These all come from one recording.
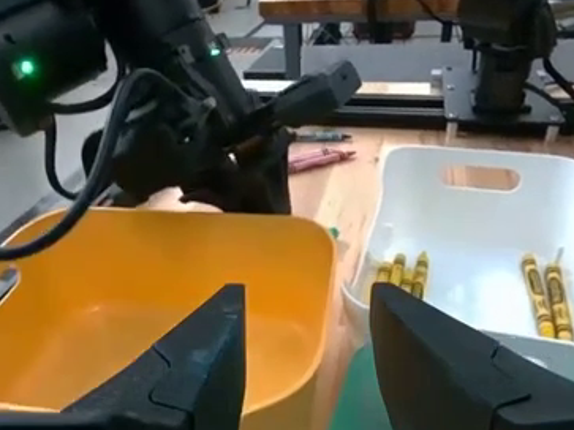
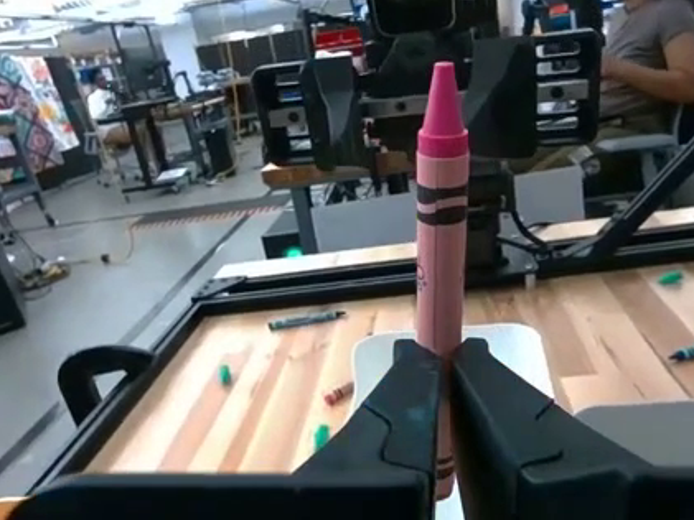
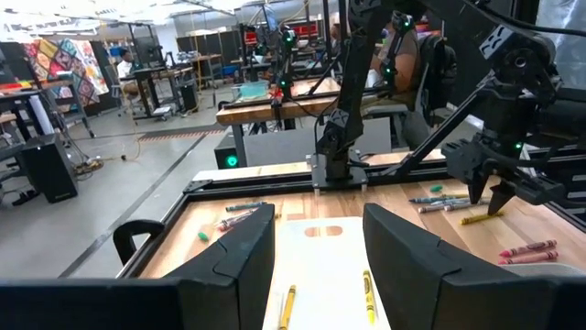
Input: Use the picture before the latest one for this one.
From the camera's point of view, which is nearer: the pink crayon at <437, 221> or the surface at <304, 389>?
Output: pink crayon at <437, 221>
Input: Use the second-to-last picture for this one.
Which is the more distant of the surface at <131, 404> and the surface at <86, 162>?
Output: surface at <86, 162>
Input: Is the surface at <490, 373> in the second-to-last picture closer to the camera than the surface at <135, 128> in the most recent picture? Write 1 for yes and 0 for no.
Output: 1
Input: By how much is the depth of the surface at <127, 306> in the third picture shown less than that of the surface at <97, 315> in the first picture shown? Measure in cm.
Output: 31.8
